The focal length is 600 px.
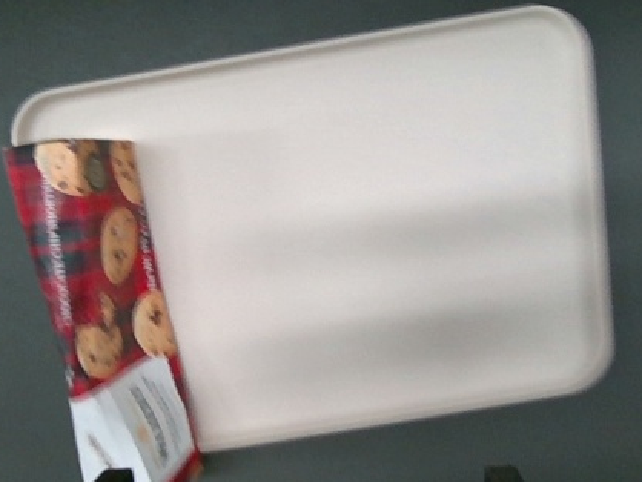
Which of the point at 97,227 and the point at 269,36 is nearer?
the point at 97,227

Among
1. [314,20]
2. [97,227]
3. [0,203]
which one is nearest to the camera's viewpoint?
[97,227]

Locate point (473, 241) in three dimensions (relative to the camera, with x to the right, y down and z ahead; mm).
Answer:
(107, 1, 411)

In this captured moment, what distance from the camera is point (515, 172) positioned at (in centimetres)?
40.2

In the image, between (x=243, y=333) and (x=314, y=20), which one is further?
(x=243, y=333)

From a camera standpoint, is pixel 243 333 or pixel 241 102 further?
pixel 243 333

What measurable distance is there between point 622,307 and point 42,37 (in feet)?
1.43

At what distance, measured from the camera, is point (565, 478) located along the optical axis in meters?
0.44

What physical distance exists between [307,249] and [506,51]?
18.6cm

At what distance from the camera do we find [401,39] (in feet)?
1.29

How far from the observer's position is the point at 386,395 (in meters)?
0.43

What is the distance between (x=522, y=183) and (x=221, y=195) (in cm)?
20.6

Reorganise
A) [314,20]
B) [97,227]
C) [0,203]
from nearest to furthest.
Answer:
[97,227]
[314,20]
[0,203]

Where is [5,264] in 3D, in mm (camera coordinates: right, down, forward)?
(-223, 17, 430)

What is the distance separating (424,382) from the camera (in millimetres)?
429

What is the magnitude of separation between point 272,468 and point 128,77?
0.976 ft

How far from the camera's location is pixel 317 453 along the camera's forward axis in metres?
0.44

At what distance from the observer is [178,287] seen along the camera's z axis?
1.405ft

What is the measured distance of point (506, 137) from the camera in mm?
399

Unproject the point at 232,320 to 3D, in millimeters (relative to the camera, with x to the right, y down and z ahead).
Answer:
(-63, 57, 430)

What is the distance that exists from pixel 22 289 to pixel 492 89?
35.5 cm

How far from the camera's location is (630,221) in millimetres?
404

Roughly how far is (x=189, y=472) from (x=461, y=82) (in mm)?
326
